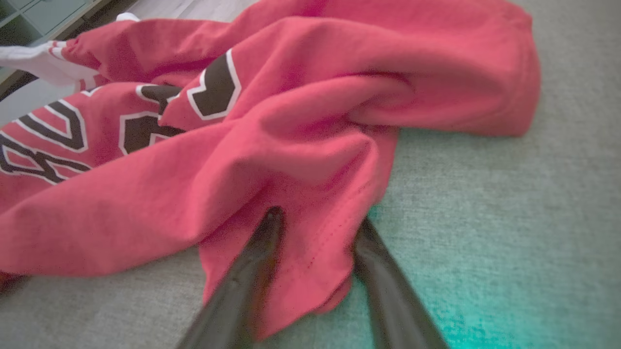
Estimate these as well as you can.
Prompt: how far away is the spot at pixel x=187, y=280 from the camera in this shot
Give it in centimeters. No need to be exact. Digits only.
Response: 9

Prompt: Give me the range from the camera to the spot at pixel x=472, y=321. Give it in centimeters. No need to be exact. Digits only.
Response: 7

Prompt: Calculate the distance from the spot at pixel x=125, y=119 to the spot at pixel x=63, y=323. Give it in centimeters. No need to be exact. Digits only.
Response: 10

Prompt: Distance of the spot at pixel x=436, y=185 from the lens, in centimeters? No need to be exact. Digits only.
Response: 10

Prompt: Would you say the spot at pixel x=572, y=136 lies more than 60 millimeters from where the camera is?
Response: Yep

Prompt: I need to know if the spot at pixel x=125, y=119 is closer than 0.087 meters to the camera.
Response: Nope

